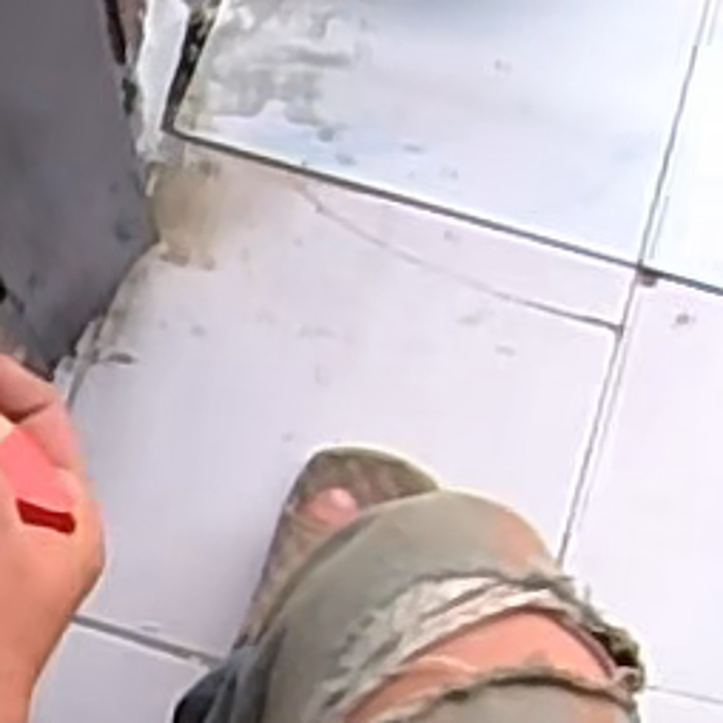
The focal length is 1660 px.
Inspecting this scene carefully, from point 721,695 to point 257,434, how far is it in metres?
0.307

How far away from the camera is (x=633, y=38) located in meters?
1.077

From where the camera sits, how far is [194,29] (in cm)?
106.5

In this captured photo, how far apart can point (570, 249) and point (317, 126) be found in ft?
0.581

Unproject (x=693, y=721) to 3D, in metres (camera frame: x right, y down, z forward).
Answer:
(0.183, 0.198, 0.937)

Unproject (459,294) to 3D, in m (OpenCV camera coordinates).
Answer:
(0.059, -0.041, 1.005)

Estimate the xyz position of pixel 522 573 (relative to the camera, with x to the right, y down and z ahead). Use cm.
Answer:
(4.6, 6.0, 48.0)

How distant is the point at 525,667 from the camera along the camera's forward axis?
1.493ft

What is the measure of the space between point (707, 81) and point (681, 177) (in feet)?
0.240

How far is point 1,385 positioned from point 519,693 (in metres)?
0.161

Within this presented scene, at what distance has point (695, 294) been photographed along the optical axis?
3.312ft

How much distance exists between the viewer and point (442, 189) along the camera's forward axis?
102.9 centimetres

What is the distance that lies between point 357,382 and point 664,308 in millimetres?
191

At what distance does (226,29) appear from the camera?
3.493 ft

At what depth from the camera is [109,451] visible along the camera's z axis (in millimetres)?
983

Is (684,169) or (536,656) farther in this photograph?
(684,169)

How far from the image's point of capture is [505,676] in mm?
453

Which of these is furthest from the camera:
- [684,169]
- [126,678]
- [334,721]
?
[684,169]

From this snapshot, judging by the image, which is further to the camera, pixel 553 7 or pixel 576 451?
pixel 553 7

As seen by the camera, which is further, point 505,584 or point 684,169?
point 684,169

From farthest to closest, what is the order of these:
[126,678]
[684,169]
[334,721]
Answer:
1. [684,169]
2. [126,678]
3. [334,721]

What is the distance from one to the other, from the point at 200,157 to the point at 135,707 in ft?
1.104

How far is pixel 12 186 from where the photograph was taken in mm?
768
